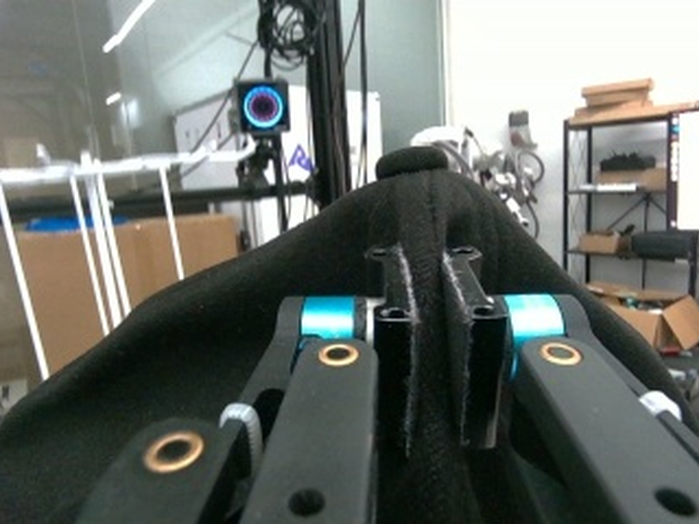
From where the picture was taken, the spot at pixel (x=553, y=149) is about 3.12 m away.
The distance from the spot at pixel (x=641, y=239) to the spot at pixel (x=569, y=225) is 0.55 m.
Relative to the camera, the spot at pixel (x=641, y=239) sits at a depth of 2.60 m.
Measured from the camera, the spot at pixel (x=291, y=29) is 1.26 m away.
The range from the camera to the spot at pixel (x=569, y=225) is 3.11 m.
